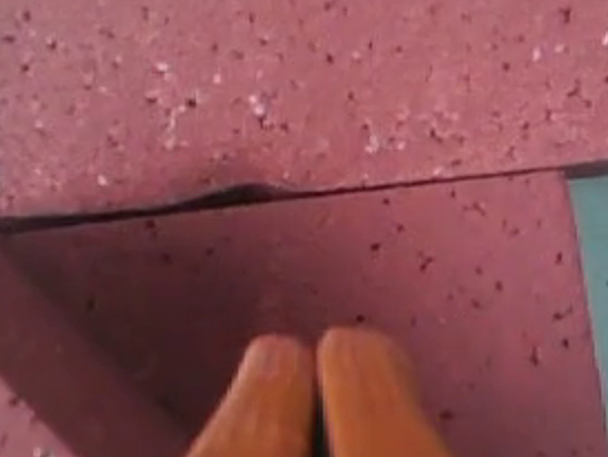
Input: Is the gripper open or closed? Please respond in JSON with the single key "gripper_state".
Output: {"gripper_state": "closed"}
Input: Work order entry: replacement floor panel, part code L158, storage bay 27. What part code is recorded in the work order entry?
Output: The recorded part code is L158.
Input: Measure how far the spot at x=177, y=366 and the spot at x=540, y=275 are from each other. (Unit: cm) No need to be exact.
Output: 6
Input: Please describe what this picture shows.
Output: Two orange gripper fingers are held together in front of reddish-pink speckled surfaces separated by a dark seam, with a strip of pale green visible at the right edge.
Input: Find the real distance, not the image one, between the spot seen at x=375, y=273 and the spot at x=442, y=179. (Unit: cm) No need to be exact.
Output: 2
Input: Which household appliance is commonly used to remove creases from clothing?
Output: A clothes iron
